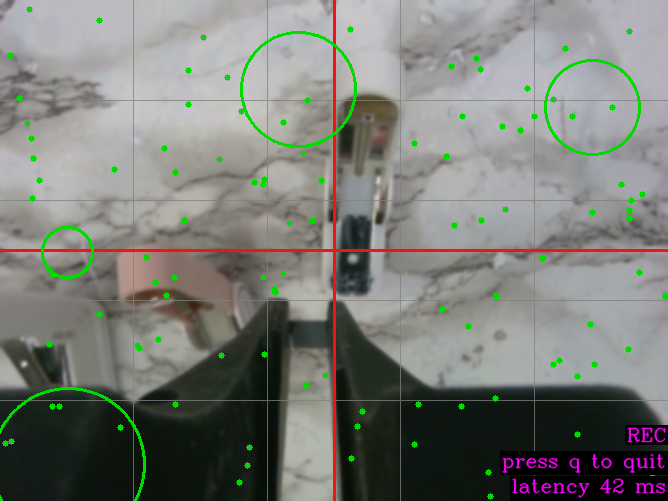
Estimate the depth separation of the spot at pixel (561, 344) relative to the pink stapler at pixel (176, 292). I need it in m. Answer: About 0.066 metres
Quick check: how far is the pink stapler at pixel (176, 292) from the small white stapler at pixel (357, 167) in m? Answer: About 0.080 metres
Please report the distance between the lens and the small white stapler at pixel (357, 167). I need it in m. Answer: About 0.174 metres
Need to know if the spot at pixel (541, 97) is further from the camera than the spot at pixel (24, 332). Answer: Yes
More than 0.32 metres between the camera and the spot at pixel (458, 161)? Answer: No
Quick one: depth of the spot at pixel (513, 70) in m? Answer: About 0.192 metres
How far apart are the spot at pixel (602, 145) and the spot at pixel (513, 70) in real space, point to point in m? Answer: About 0.051 metres
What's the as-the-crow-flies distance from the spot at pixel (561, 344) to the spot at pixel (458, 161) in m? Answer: About 0.102 metres
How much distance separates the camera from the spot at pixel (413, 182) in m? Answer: About 0.202 metres
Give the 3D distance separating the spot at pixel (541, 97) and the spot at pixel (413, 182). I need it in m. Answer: About 0.064 metres
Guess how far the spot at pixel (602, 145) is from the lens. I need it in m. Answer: About 0.197 metres
